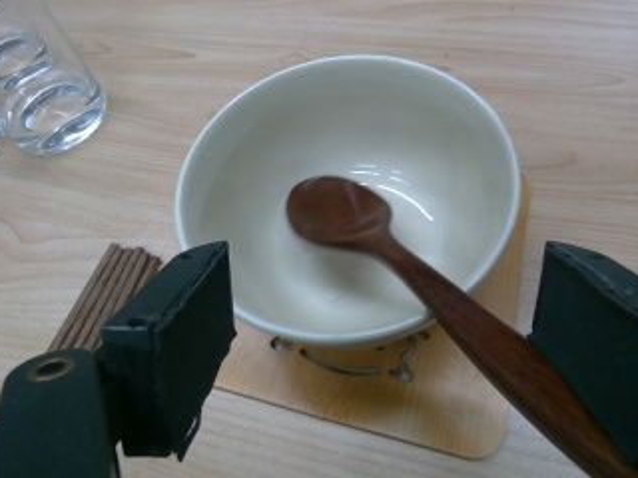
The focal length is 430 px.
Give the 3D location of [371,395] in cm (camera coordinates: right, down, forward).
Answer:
(2.2, 6.4, 17.7)

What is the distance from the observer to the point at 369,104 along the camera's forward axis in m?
0.189

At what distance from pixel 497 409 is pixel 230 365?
0.373 feet

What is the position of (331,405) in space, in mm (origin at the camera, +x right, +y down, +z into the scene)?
(6, 68, 178)

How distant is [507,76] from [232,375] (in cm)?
22.6

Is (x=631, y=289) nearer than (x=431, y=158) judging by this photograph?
Yes

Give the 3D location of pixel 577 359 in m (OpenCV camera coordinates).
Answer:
(0.048, 0.022, 0.077)

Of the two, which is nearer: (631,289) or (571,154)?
(631,289)

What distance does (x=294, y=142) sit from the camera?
0.199m

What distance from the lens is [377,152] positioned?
0.203 m

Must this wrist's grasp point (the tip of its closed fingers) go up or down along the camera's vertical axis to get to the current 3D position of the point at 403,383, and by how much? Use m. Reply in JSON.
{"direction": "down", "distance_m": 0.053}

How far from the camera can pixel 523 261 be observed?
195 millimetres

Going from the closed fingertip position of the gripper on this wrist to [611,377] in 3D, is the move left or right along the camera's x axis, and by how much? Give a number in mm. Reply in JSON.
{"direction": "right", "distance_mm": 33}

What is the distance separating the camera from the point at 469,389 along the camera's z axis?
0.172 m

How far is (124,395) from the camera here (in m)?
0.069

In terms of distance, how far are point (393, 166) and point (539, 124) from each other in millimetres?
96

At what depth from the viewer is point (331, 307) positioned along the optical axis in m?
0.193

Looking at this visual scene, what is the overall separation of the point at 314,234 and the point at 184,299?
10.8 centimetres

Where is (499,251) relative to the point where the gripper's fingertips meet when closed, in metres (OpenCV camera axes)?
(0.039, -0.003, 0.016)

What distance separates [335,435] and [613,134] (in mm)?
207

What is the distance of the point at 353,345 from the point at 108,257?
0.531ft

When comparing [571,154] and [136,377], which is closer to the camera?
[136,377]

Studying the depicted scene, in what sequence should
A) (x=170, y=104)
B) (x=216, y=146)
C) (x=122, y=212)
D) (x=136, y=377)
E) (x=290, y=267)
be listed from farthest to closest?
(x=170, y=104) > (x=122, y=212) > (x=290, y=267) > (x=216, y=146) > (x=136, y=377)

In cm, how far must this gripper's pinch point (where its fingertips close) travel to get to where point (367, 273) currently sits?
9.2

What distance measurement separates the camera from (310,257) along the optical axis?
0.205 metres

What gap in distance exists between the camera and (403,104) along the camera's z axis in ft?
0.602

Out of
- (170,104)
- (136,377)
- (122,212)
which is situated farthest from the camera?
(170,104)
